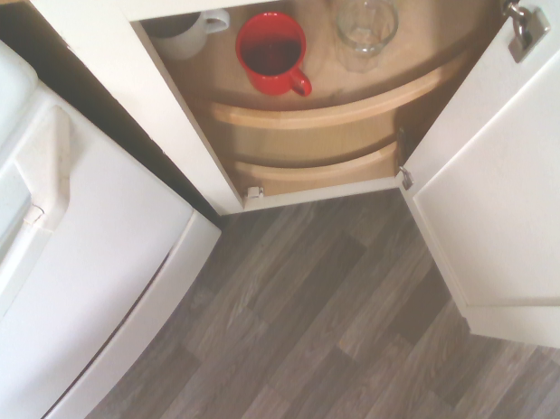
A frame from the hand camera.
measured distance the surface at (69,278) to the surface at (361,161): 58.7 cm
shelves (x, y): (343,100)
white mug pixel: (186,32)
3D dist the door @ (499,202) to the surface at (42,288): 53.5 cm
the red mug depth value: 77.4 cm
